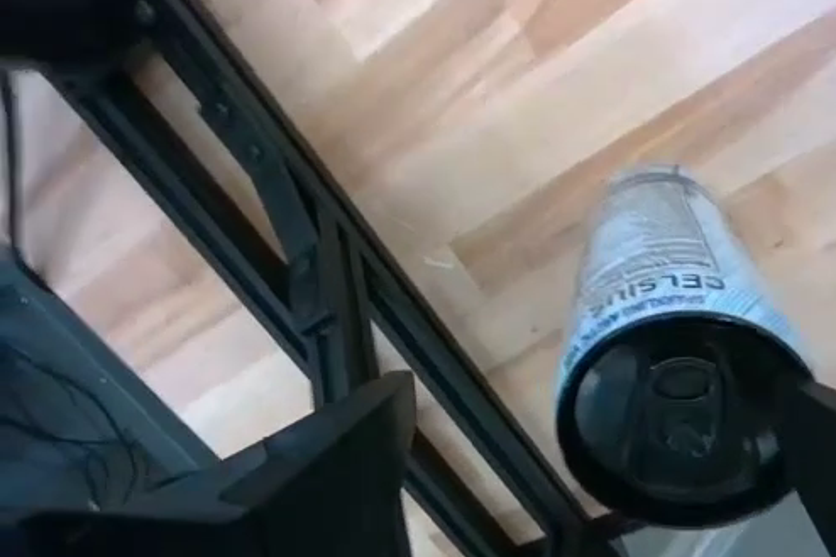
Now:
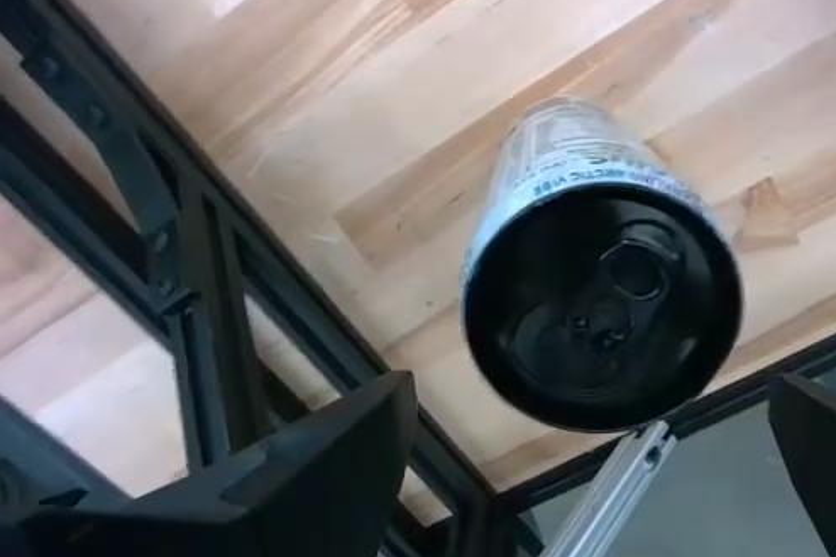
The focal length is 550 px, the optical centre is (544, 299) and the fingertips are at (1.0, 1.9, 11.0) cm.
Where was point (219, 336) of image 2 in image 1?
[350, 357]
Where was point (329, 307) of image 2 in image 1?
[441, 329]
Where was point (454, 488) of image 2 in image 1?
[548, 508]
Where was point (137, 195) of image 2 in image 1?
[283, 222]
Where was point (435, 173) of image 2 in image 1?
[548, 205]
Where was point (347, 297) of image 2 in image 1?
[458, 319]
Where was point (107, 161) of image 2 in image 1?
[259, 191]
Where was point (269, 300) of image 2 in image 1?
[390, 322]
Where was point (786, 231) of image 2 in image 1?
out of view
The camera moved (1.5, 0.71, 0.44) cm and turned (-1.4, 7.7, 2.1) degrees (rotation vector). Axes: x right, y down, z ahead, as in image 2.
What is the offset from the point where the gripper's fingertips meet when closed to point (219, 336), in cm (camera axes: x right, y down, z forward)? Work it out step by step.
Match in image 1: (350, 357)
Lens distortion: small
Without the rotation = (350, 357) rotated by (1.4, -7.7, -2.1) degrees = (265, 355)
Shift in x = 265 - 219 = 46 px
Pixels from centre = 265 - 544 = -279 px
Depth = (focal length · move right - pixels from centre · move ahead) / shift = (550 · 1.5 - (-279) · 0.44) / 46 = (825 - (-122.76)) / 46 = 947.76 / 46 = 20.6 cm
Right of the camera = (x - centre x) · depth / focal length = (219 - 544) · 20.6 / 550 = -12.2 cm
Down from the camera = (y - centre y) · depth / focal length = (336 - 299) · 20.6 / 550 = 1.4 cm
Offset = (right, down, depth) - fingertips = (-12.2, 1.4, 20.6) - (1.0, 1.9, 11.0) = (-13.2, -0.5, 9.6) cm
Would closing now pinch that exact spot? no
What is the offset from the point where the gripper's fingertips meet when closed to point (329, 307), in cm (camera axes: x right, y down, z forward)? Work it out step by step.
Match in image 1: (441, 329)
Lens distortion: small
Without the rotation = (441, 329) rotated by (1.4, -7.7, -2.1) degrees = (363, 322)
Shift in x = 363 - 329 = 34 px
Pixels from centre = 363 - 544 = -181 px
Depth = (focal length · move right - pixels from centre · move ahead) / shift = (550 · 1.5 - (-181) · 0.44) / 34 = (825 - (-79.64)) / 34 = 904.64 / 34 = 26.6 cm
Right of the camera = (x - centre x) · depth / focal length = (329 - 544) · 26.6 / 550 = -10.4 cm
Down from the camera = (y - centre y) · depth / focal length = (307 - 299) · 26.6 / 550 = 0.4 cm
Offset = (right, down, depth) - fingertips = (-10.4, 0.4, 26.6) - (1.0, 1.9, 11.0) = (-11.4, -1.5, 15.6) cm
Would closing now pinch that exact spot? no
